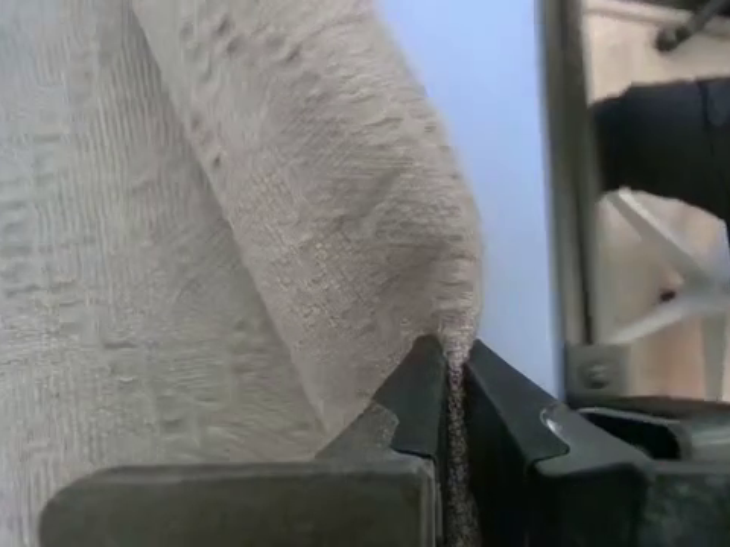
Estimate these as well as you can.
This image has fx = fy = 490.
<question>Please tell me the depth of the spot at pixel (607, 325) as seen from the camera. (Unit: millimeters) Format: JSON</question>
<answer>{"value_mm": 158}</answer>
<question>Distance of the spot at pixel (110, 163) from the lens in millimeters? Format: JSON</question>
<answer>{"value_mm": 146}</answer>
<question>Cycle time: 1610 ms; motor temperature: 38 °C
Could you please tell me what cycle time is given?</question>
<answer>The cycle time given is 1610 ms.</answer>
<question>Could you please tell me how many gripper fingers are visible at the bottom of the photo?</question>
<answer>There are two gripper fingers visible.</answer>
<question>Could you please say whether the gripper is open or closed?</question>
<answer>The gripper is closed, with the fabric held between its tips.</answer>
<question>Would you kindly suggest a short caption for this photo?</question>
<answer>Robot gripper pinching beige textured fabric</answer>
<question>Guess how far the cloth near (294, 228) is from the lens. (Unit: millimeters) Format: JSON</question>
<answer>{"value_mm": 131}</answer>
